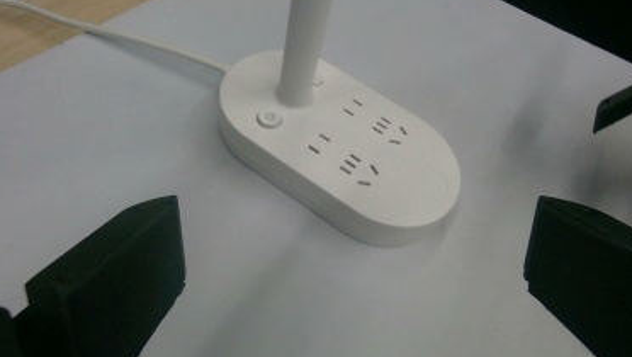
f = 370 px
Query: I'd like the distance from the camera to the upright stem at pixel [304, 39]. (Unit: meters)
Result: 0.21
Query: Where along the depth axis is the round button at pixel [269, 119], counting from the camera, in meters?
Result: 0.24
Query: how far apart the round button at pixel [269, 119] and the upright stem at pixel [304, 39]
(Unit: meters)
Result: 0.06
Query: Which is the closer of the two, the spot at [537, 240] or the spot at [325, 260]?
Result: spot at [537, 240]
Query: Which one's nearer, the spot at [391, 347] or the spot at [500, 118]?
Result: spot at [391, 347]
